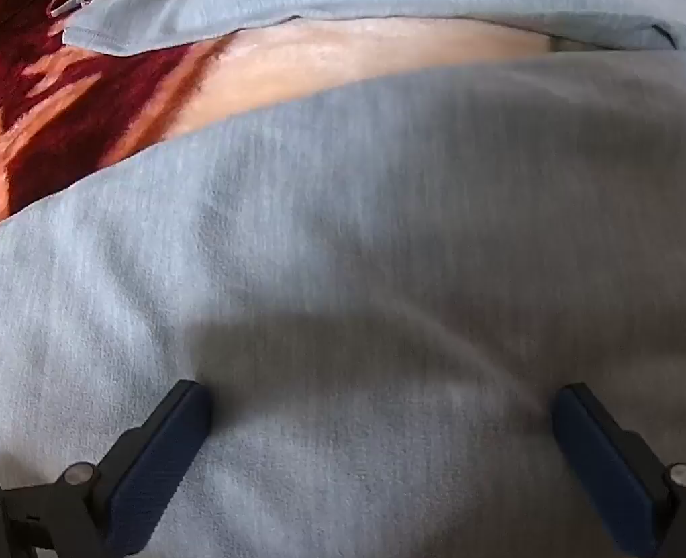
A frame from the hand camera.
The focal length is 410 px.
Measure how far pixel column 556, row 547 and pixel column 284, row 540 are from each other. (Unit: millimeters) Somewhere around 72 mm.
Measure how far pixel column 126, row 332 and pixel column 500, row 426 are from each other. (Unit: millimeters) Somewhere around 113 mm.
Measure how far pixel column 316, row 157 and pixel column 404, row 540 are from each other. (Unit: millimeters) Somewhere around 116 mm.
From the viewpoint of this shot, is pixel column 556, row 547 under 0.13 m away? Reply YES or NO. YES
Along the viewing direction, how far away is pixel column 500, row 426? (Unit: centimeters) Its depth is about 9.7 cm.
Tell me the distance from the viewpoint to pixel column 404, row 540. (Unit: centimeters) It's about 8.9 cm away.
